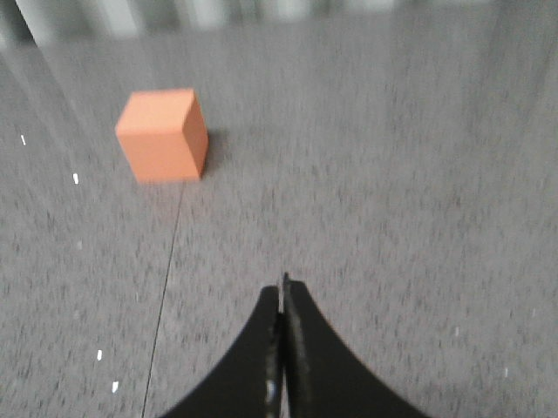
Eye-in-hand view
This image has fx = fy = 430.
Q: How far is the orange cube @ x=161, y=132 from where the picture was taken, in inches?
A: That's 14.4in.
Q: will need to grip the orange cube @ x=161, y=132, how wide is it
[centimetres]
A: I'd say 8.6cm.
